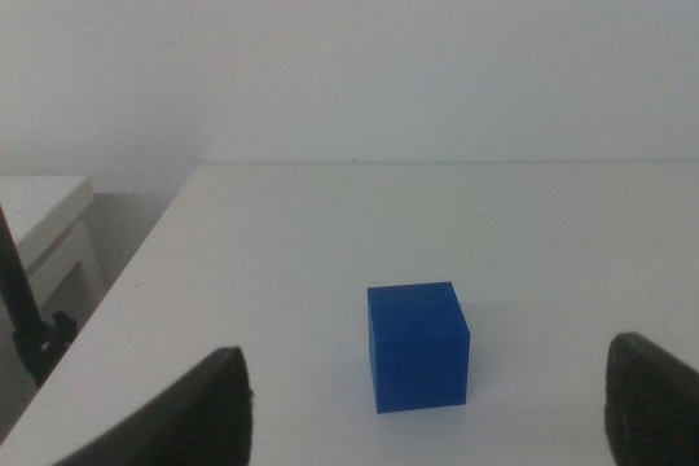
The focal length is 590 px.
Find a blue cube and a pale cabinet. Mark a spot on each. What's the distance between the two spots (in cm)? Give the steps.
Blue cube: pixel (417, 342), depth ≈ 30.6 cm
Pale cabinet: pixel (39, 246), depth ≈ 51.8 cm
Gap in the image plane ≈ 33.4 cm
Depth gap = 51.8 - 30.6 = 21.2 cm
Total distance = √(gap in the image plane² + depth gap²) = √(33.4² + 21.2²) = 39.6 cm
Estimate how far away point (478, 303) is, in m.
0.42
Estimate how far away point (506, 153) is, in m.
0.64
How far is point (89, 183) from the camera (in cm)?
61.1
